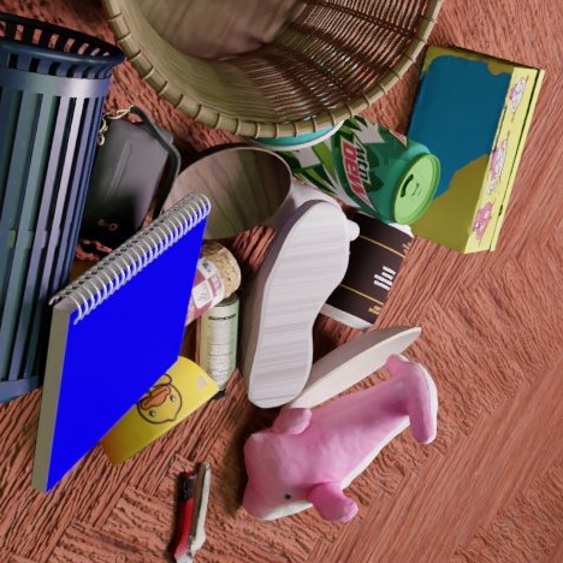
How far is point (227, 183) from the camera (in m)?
0.980
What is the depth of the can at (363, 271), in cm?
124.4
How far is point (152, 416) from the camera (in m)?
0.969
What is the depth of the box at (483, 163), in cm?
127.4
